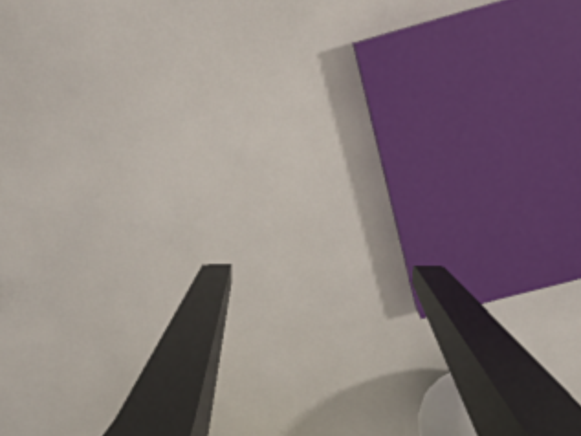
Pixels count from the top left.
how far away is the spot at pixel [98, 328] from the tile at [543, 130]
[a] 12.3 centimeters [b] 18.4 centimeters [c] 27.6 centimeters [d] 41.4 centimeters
b
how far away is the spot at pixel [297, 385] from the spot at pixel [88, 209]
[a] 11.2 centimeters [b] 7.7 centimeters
a
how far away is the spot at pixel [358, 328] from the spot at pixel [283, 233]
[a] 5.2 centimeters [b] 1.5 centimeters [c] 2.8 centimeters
a
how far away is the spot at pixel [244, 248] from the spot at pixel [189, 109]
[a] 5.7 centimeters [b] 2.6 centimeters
a
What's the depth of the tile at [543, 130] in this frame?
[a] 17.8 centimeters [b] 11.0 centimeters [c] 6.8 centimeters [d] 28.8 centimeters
a
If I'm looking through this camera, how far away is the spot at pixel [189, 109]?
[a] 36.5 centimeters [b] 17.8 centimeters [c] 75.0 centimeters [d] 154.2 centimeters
b
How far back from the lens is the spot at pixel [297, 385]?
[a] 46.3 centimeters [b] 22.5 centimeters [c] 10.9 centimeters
b
